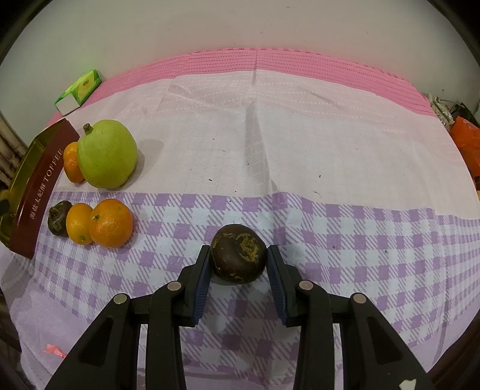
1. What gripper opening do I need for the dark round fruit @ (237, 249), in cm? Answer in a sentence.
The breadth of the dark round fruit @ (237, 249) is about 3 centimeters.
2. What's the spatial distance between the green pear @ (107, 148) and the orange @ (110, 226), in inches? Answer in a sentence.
Measured point to point, the green pear @ (107, 148) and the orange @ (110, 226) are 3 inches apart.
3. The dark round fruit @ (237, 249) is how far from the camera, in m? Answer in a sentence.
From where the picture was taken, the dark round fruit @ (237, 249) is about 0.10 meters away.
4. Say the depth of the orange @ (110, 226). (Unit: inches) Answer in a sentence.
The camera is separated from the orange @ (110, 226) by 4 inches.
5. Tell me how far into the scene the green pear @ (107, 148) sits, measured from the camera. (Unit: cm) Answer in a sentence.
Looking through the camera, the green pear @ (107, 148) is about 12 centimeters away.
